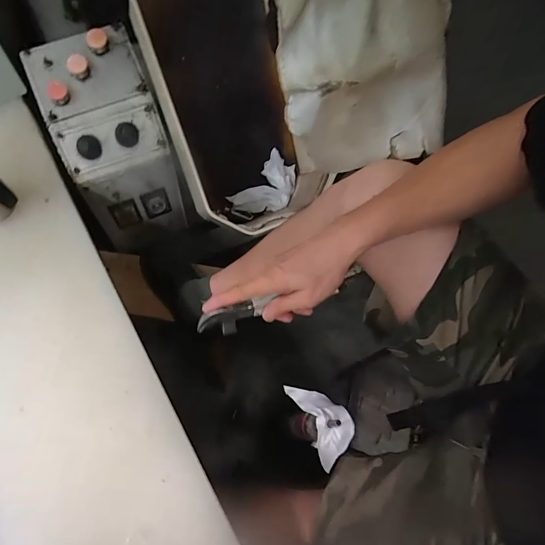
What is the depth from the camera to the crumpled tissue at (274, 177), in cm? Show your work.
Opposite edges: (282, 156), (232, 210)
Physical size across the view ≈ 14.3 cm
Size in the image = √((282 - 232)² + (210 - 156)²) = 74 px
Focal length ≈ 350 px
Distance from the camera = focal length · physical size / size in the image = 350 · 14.3 / 74 = 67.6 cm
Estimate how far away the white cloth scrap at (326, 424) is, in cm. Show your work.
Opposite edges: (285, 386), (329, 473)
Physical size across the view ≈ 14.5 cm
Size in the image = √((329 - 285)² + (473 - 386)²) = 97 px
Distance from the camera = focal length · physical size / size in the image = 350 · 14.5 / 97 = 52.3 cm
